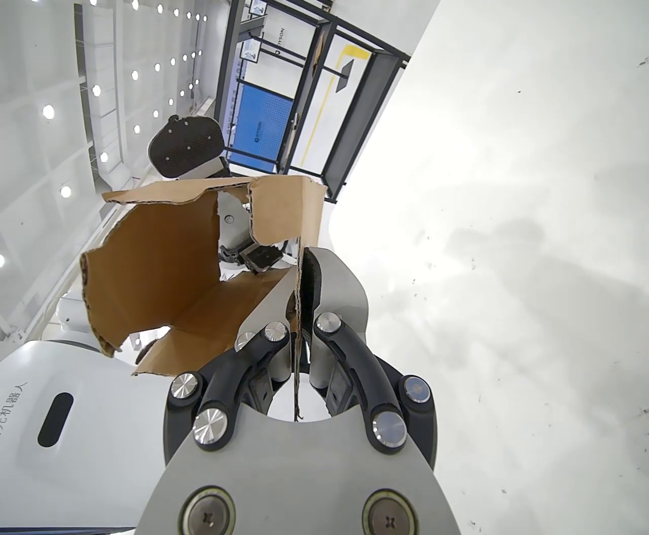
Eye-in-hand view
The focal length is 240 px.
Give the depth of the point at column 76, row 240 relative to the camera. about 3.75 meters
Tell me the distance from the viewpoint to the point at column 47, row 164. about 2.95 meters
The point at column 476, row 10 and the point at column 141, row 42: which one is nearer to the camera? the point at column 476, row 10
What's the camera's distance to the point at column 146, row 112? about 4.50 meters
